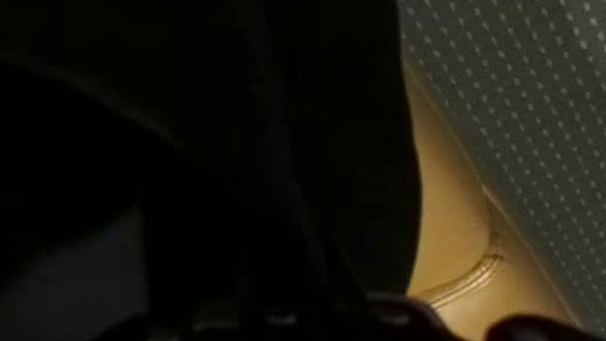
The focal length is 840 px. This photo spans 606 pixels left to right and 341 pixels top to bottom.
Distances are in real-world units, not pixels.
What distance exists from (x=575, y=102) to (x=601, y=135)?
0.083 meters

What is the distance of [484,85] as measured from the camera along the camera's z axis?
1.368 m

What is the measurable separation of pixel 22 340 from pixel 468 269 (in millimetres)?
846

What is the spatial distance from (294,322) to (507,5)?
1.224 m

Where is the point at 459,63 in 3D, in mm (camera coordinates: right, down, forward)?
(227, -160, 1341)

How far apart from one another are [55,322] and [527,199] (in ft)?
4.618

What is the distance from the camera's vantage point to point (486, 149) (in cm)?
144.1

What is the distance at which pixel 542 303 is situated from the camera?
3.490 ft

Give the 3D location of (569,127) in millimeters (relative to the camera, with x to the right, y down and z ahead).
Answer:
(409, -66, 1431)

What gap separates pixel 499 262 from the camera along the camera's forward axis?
0.985m

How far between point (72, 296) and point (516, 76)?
1.258 m

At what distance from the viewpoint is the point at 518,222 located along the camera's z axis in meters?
1.541

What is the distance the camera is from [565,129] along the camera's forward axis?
143.3 cm

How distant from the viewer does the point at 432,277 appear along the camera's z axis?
98.1 centimetres

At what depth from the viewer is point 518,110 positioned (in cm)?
140.4

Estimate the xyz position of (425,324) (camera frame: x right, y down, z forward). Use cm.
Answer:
(1.8, 2.3, 13.2)

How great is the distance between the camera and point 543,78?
4.495 feet
